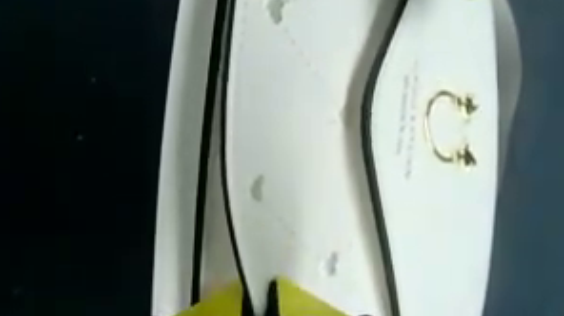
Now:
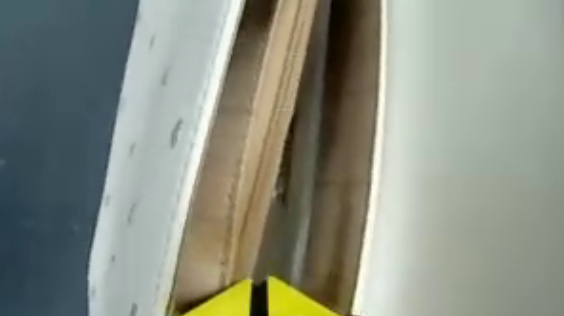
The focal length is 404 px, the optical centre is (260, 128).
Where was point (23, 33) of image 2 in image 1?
out of view
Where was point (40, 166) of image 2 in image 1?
[144, 138]
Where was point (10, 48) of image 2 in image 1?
out of view
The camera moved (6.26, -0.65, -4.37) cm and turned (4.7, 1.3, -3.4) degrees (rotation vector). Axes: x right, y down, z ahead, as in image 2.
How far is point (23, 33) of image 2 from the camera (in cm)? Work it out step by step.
In image 1: out of view, so can't triangulate
Estimated depth ≈ 17.1 cm
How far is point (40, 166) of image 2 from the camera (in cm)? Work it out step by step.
In image 1: (144, 138)
Lens distortion: too large to triangulate
Estimated depth ≈ 17.0 cm
